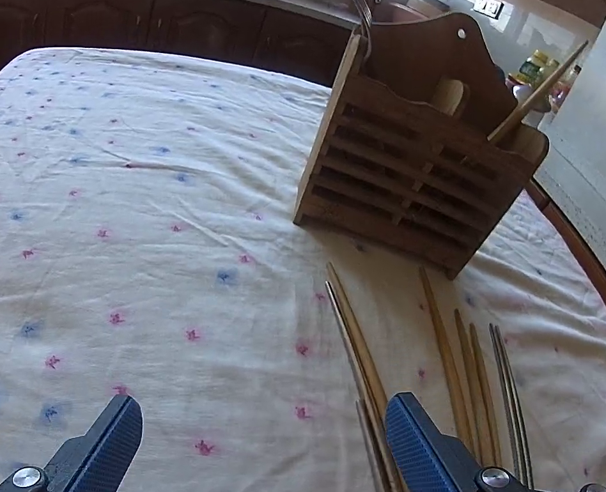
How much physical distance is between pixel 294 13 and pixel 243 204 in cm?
110.7

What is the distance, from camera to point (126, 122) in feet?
1.030

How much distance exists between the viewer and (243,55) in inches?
46.49

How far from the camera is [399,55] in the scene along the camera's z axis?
0.836 feet

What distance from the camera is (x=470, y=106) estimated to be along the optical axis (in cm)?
26.8

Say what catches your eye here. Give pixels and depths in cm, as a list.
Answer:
- flowered tablecloth (86, 258): 19.2 cm
- wooden utensil holder (413, 175): 25.1 cm

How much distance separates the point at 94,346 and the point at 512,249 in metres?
0.406

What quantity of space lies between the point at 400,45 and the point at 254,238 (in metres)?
0.173

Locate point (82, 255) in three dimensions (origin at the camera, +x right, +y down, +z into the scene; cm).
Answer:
(-11.9, 0.2, 19.2)

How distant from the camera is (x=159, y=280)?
0.199m

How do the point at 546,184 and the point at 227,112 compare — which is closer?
the point at 227,112

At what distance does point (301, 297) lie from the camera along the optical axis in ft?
0.747

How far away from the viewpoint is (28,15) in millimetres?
868

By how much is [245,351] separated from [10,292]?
0.413ft

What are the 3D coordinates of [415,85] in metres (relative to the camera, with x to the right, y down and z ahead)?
(0.083, -0.119, 0.265)

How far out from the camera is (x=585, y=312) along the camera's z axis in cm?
36.7

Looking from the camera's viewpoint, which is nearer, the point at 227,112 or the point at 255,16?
the point at 227,112

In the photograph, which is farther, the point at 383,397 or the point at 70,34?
the point at 70,34
